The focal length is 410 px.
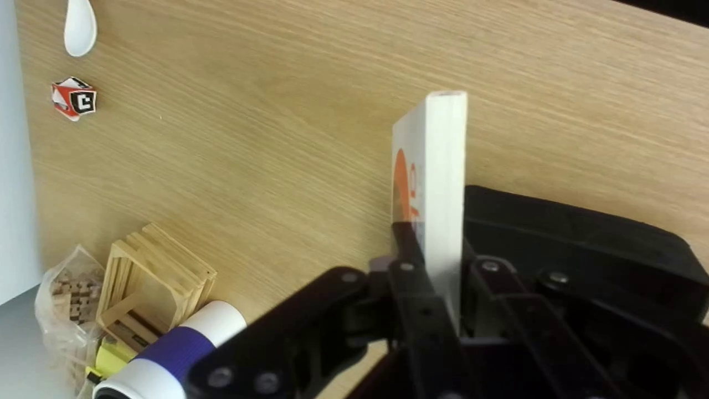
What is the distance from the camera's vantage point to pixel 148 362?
43.1cm

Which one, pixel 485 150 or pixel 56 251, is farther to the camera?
pixel 56 251

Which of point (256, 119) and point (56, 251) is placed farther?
point (56, 251)

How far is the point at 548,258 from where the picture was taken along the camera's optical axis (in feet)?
1.078

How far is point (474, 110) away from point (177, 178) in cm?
34.1

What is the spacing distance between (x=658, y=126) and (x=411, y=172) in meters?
0.236

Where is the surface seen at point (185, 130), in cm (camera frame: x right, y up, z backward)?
(-18.4, 7.8, -44.3)

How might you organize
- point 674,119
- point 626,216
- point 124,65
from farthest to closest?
point 124,65, point 626,216, point 674,119

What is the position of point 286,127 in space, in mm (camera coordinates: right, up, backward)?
(-66, 73, -397)

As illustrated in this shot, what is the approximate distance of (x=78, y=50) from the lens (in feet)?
1.492

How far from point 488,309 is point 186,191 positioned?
436 millimetres

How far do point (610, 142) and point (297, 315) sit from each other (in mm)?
297

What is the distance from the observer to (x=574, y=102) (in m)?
0.302

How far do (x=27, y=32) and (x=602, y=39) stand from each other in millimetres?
600

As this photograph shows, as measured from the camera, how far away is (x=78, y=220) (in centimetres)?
58.4

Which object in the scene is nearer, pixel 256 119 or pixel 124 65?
pixel 256 119

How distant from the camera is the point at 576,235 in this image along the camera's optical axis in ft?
0.924

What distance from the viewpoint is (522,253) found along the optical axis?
338mm

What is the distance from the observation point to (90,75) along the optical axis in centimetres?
46.8

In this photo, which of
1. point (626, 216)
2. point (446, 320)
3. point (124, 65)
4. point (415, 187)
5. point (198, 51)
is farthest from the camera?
point (124, 65)

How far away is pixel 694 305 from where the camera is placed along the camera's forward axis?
26.6 cm

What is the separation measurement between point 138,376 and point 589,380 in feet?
1.497

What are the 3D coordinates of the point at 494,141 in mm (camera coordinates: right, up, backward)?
(115, 50, -332)
